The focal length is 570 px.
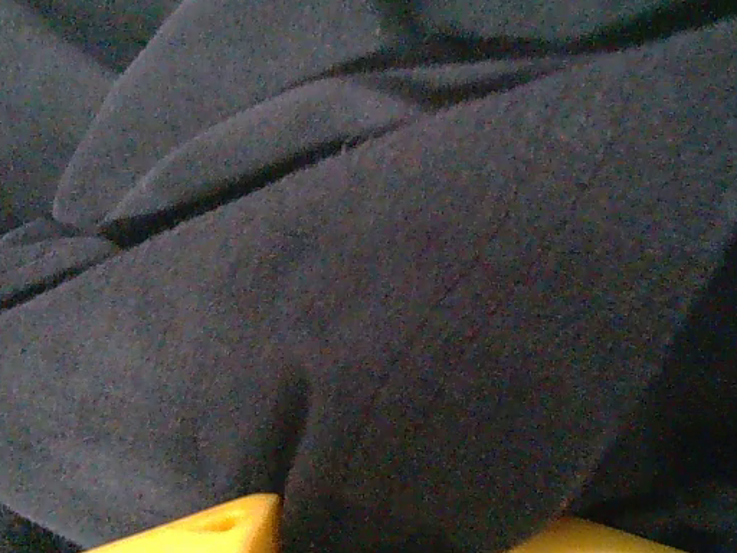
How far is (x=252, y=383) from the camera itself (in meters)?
0.082

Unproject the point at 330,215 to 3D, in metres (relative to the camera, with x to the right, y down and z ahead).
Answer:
(-0.005, -0.008, 0.078)

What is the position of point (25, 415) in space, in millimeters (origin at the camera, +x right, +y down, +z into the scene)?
(-59, 24, 97)

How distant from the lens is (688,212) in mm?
63

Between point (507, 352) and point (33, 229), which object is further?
point (33, 229)

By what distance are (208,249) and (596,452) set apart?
60mm

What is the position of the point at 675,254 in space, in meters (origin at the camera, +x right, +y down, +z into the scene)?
(0.034, -0.002, 0.063)

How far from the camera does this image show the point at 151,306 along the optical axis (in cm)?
8.8

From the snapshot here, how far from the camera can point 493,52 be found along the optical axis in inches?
3.54

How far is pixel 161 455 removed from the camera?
0.287 feet

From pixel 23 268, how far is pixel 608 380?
113mm

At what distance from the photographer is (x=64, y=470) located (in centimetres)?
9.4

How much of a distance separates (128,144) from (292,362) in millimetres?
67

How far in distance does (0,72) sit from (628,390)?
15.3 cm

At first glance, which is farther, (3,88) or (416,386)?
(3,88)

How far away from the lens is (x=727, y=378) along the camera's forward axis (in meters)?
0.068

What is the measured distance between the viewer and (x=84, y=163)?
12.1 centimetres

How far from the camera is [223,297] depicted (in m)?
0.083

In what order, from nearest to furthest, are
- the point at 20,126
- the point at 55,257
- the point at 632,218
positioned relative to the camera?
1. the point at 632,218
2. the point at 55,257
3. the point at 20,126

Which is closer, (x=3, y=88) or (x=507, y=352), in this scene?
(x=507, y=352)

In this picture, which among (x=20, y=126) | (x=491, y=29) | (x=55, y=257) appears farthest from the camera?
(x=20, y=126)

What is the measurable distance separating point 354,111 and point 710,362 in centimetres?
5.9

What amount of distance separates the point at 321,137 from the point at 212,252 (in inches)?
0.99
